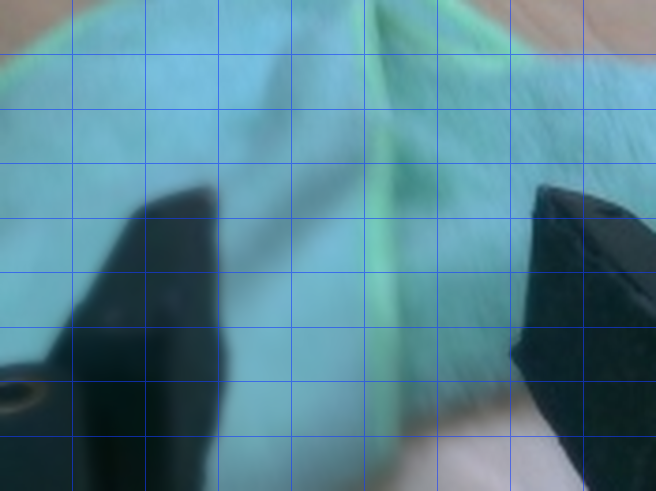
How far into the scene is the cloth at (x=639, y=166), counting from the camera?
Estimated at 18 cm.
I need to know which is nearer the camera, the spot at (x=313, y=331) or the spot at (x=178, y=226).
It's the spot at (x=178, y=226).
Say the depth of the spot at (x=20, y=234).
20 cm from the camera.
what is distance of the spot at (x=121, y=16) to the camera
I'd estimate 23 cm.
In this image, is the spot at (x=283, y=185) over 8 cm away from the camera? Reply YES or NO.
YES
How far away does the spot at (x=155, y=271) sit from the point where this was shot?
Its depth is about 8 cm.
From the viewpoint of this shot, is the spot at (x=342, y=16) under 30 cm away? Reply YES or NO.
YES
